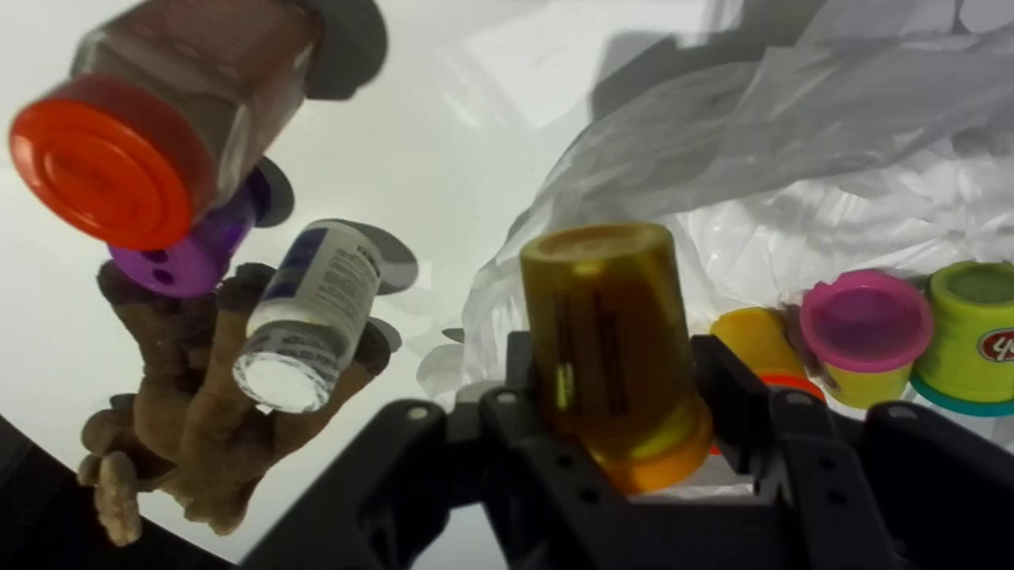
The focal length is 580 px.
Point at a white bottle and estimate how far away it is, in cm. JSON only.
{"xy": [311, 313], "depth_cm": 24.3}
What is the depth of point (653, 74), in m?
0.224
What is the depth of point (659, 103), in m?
0.220
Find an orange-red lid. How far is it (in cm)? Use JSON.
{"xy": [114, 165], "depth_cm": 14.3}
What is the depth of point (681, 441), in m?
0.133
